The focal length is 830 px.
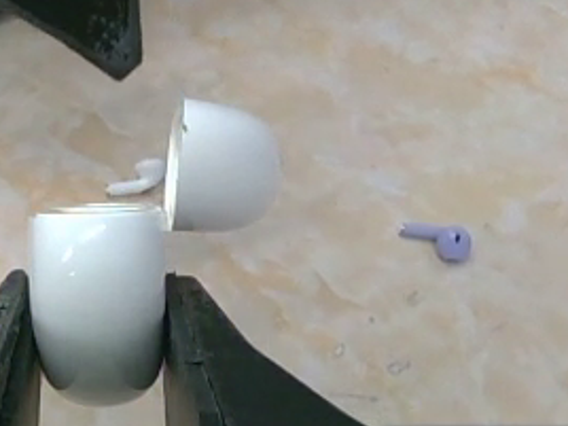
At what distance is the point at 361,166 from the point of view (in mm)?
443

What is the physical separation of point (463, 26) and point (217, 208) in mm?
444

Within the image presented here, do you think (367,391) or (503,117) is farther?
(503,117)

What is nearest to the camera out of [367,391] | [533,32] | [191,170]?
[191,170]

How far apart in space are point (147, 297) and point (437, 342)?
27.7cm

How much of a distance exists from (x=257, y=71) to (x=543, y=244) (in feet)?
0.58

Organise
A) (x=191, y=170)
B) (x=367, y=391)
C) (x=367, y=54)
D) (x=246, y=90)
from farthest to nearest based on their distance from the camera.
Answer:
(x=367, y=54)
(x=246, y=90)
(x=367, y=391)
(x=191, y=170)

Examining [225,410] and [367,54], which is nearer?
[225,410]

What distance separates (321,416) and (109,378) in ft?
0.14

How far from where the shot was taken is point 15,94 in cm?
44.3

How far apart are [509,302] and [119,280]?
0.31 metres

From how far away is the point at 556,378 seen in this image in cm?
37.6

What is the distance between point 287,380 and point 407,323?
0.951 feet

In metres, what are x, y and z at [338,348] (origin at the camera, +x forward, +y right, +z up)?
(0.368, 0.022, -0.058)

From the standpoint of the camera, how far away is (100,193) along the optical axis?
15.90 inches

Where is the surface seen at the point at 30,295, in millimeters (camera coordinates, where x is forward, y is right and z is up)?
(118, -37, -12)

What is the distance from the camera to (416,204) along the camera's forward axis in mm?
431

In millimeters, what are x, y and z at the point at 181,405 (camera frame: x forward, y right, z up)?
(106, -13, -25)

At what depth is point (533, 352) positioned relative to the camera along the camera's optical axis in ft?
1.26

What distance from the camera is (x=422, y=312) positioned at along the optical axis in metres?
0.39

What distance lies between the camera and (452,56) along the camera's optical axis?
517 millimetres

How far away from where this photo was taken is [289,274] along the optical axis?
1.277 feet
